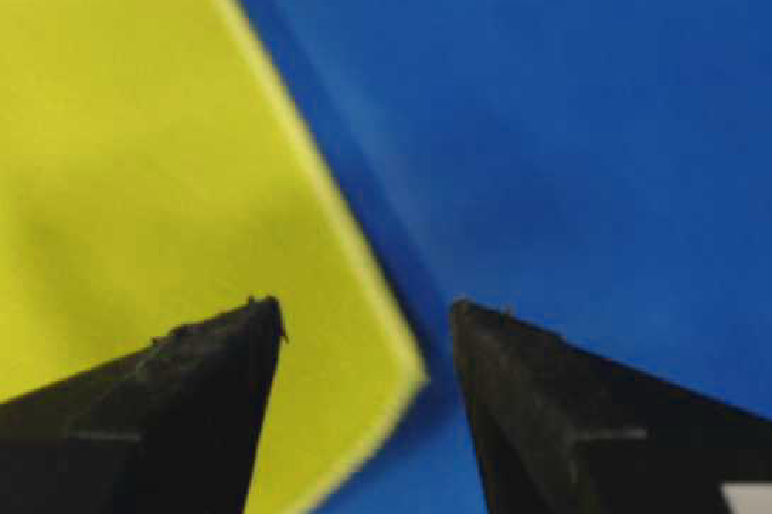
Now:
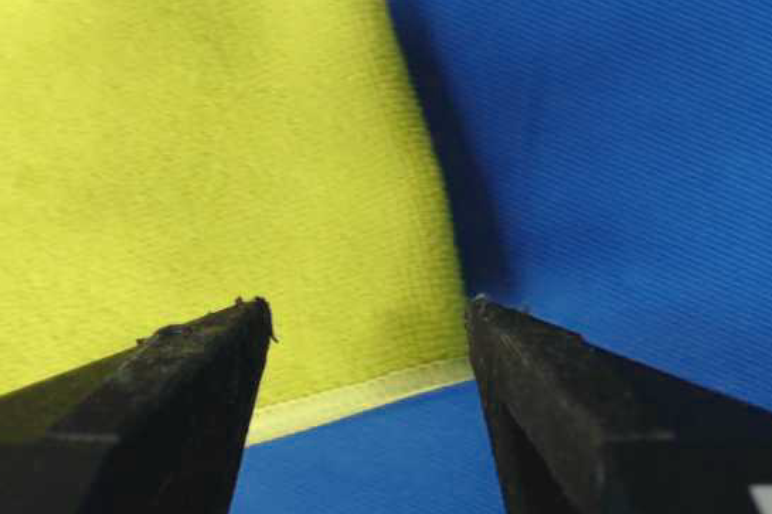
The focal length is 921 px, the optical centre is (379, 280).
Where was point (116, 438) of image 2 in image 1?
on the gripper
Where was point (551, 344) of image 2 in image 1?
on the gripper
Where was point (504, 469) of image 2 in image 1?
on the gripper
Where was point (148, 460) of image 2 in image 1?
on the gripper
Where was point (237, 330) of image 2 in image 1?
on the gripper
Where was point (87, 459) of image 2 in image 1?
on the gripper
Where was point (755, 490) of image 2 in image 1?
on the gripper
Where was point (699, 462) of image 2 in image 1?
on the gripper
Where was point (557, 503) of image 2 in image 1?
on the gripper
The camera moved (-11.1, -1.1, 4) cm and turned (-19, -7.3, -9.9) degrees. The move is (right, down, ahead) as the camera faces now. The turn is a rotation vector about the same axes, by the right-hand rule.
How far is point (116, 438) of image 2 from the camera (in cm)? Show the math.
In image 1: it moves with the camera, so can't triangulate
Depth by eye: about 8.8 cm
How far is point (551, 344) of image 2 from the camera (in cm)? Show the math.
In image 1: it moves with the camera, so can't triangulate
Depth by eye: about 12.2 cm
